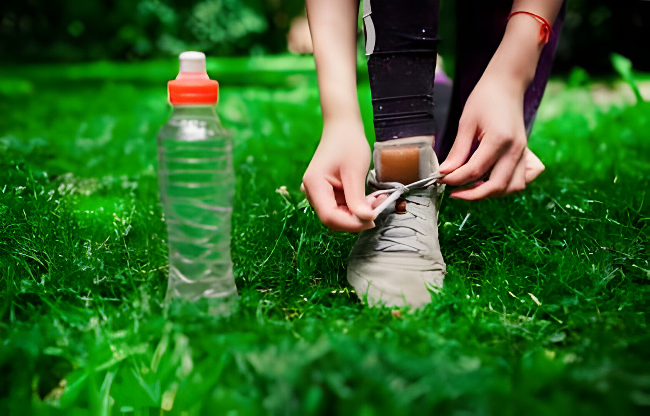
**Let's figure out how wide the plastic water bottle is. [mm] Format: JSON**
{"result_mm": 64}

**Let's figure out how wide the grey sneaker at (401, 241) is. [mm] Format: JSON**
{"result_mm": 79}

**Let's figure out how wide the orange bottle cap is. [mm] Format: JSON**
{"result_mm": 44}

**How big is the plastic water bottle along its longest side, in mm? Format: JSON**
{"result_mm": 238}

